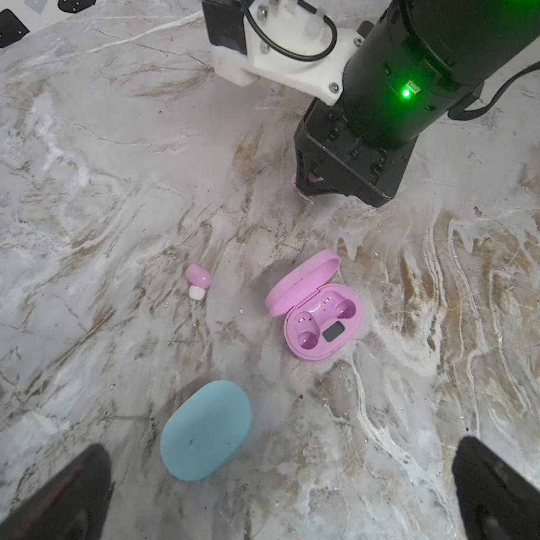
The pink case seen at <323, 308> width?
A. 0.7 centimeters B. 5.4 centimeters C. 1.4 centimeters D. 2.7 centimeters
B.
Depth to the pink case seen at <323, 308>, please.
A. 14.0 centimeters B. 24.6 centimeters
B.
